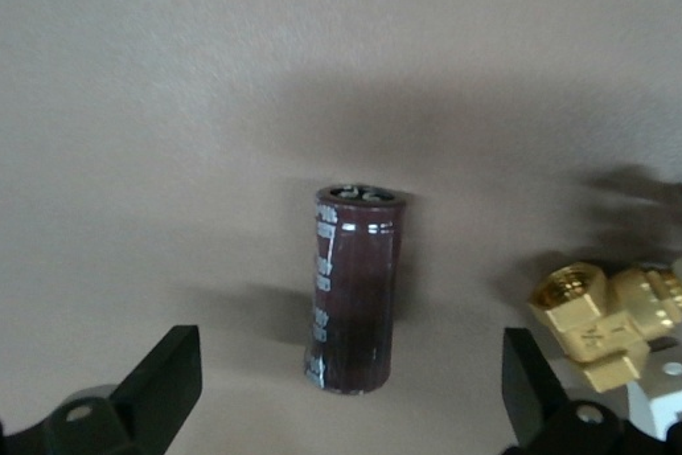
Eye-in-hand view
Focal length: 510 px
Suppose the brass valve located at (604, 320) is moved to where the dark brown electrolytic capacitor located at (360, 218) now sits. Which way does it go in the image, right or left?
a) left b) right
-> a
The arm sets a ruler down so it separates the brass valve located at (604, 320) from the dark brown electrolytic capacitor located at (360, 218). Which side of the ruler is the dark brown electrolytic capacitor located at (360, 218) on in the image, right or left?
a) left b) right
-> a
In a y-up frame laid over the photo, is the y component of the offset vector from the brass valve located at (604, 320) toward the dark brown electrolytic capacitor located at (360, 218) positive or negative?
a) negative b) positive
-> b
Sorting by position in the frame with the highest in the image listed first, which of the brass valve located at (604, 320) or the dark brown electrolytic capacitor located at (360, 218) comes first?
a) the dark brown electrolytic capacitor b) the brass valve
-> a
